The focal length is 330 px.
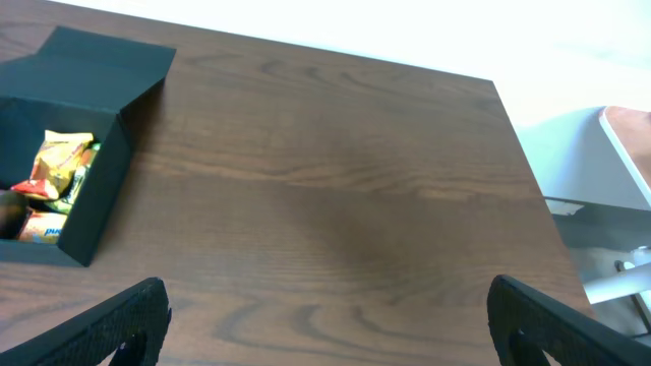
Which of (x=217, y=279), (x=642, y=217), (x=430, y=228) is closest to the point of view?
(x=217, y=279)

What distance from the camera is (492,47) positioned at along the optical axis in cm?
72.2

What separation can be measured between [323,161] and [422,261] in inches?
8.82

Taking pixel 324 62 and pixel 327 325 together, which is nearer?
pixel 327 325

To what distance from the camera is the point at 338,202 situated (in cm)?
52.1

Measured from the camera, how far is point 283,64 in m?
0.659

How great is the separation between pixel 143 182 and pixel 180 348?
23.0 cm

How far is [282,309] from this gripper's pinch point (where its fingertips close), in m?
0.355

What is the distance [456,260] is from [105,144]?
0.516 metres

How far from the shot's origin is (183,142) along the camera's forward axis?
1.688 ft

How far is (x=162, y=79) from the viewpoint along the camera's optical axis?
1.864 ft

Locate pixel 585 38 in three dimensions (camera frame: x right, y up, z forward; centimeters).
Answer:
(56.6, 30.9, 70.4)

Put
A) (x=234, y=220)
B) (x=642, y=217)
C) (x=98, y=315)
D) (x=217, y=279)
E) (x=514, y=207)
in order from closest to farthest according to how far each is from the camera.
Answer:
(x=98, y=315), (x=217, y=279), (x=234, y=220), (x=514, y=207), (x=642, y=217)

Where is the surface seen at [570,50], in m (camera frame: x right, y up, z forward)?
(0.551, 0.292, 0.727)

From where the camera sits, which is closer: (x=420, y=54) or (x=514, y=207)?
(x=514, y=207)

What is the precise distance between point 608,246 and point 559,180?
96.2cm

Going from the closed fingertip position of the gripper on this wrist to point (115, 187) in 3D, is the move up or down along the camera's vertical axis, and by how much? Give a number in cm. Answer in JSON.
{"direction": "up", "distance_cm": 2.7}

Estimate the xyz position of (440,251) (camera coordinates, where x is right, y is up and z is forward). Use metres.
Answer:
(0.186, -0.111, 0.518)

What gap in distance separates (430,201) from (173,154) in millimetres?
424

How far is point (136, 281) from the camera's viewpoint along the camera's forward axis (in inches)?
15.73

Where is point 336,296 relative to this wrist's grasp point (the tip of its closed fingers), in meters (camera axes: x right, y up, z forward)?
(0.019, -0.120, 0.350)

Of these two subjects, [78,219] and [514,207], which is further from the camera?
[514,207]

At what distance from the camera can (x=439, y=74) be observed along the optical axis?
761mm

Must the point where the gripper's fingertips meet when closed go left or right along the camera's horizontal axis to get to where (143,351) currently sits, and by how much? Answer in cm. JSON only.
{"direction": "left", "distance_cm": 4.7}

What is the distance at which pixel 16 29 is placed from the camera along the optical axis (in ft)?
1.820

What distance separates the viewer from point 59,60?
1.775 feet

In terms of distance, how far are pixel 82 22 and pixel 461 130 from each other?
75.1 centimetres
